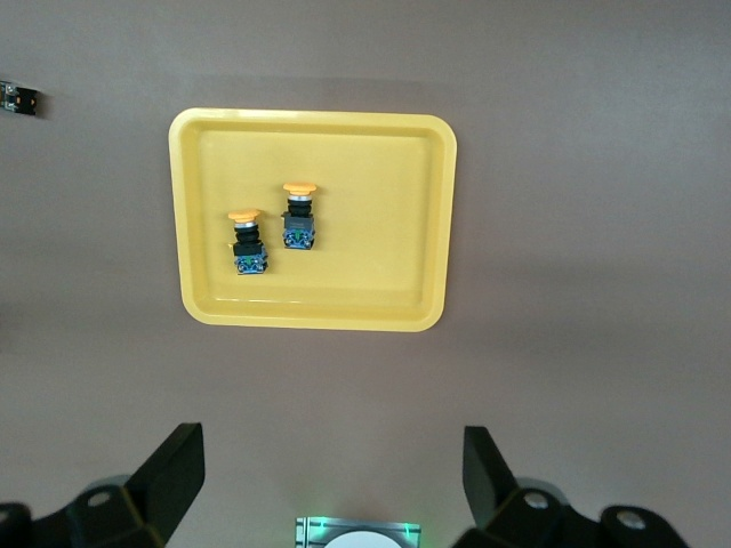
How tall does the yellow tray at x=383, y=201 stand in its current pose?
0.9 inches.
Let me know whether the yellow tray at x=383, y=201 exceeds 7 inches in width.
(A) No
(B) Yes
B
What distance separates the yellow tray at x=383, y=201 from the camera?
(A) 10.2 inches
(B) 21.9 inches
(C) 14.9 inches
B
